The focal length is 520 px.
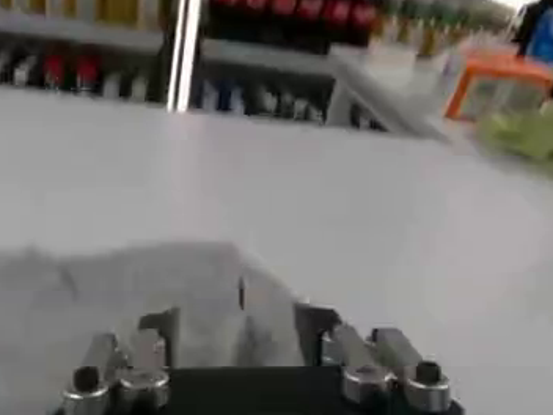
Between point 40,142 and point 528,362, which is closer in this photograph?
point 528,362

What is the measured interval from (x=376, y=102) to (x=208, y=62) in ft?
2.213

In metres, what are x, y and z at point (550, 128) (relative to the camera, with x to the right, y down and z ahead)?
(0.351, -0.102, 0.703)

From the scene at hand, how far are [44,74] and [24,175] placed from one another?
1009 millimetres

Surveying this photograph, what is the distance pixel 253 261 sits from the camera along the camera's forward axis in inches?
13.84

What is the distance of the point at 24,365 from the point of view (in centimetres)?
22.3

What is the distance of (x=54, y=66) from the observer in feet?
4.117

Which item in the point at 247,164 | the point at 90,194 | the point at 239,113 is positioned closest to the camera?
the point at 90,194

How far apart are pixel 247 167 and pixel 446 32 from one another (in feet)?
3.669

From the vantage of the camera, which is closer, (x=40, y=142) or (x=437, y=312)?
(x=437, y=312)

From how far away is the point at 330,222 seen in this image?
0.427 m

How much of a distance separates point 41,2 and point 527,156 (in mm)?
1073

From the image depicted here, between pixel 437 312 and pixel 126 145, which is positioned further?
pixel 126 145

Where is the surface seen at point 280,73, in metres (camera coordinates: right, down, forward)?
(0.007, -0.396, 1.547)

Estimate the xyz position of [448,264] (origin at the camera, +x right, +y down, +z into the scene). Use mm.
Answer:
(130, 44, 409)

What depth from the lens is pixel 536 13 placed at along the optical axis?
1.184 metres

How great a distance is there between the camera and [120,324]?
255mm

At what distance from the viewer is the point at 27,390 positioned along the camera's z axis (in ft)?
0.689

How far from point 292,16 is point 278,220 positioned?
102.5 cm

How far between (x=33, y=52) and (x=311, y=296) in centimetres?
133.4

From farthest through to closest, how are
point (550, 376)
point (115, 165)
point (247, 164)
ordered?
point (247, 164), point (115, 165), point (550, 376)

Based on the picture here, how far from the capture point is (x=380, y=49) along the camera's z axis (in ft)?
3.647

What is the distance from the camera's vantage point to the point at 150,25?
123.7 centimetres
